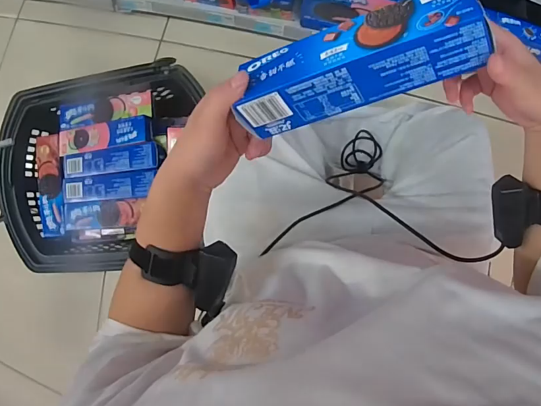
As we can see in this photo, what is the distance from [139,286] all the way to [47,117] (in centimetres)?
67.3

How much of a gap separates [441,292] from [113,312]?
31.7 centimetres

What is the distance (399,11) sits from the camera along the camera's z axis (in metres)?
0.270

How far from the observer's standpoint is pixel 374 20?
0.284m

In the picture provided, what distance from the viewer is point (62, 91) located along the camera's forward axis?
2.466 ft

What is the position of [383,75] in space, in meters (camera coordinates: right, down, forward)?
(0.084, -0.093, 0.283)

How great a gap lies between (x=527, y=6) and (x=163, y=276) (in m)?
1.273

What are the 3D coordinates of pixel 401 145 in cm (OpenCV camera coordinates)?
(24.3, -10.3, 72.2)

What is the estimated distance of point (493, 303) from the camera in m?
0.234

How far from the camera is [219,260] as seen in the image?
1.282 ft

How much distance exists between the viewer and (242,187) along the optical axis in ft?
1.980

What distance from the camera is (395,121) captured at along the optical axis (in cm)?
72.7

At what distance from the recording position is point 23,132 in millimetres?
773

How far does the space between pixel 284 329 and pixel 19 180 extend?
2.584 feet

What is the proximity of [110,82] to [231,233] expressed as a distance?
42.2 centimetres

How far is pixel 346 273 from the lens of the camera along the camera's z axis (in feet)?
1.159

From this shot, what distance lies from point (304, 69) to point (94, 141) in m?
0.609

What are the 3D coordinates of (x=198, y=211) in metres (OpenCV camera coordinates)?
(-0.068, 0.009, 0.382)
